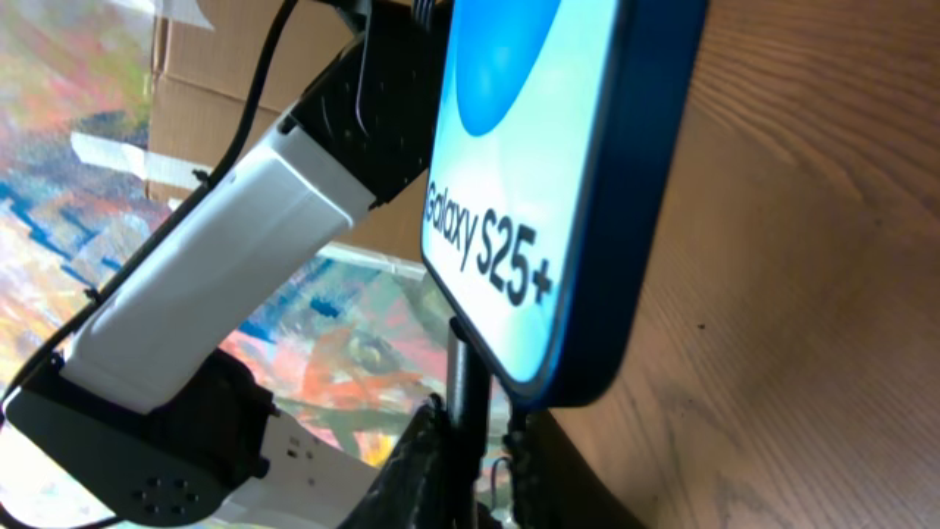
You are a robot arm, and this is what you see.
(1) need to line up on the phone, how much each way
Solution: Right 1 cm and up 7 cm
